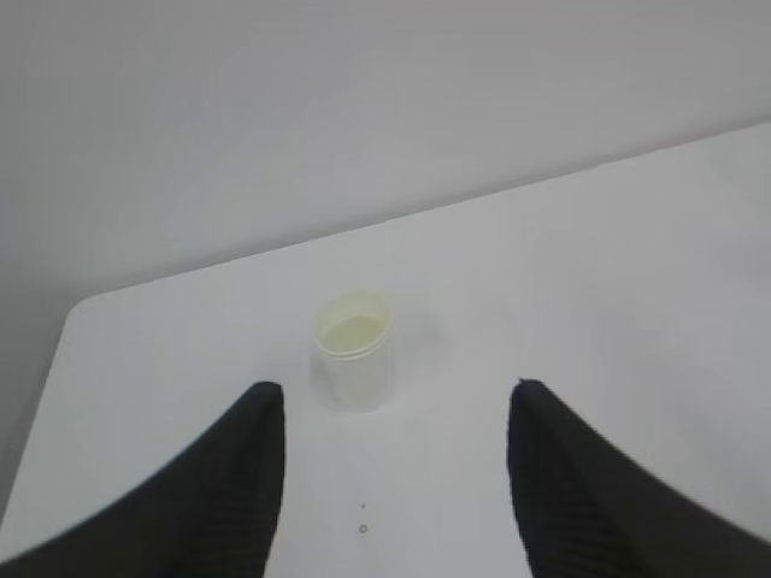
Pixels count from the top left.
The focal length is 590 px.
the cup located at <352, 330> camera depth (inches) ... 20.6
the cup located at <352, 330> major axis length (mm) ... 100
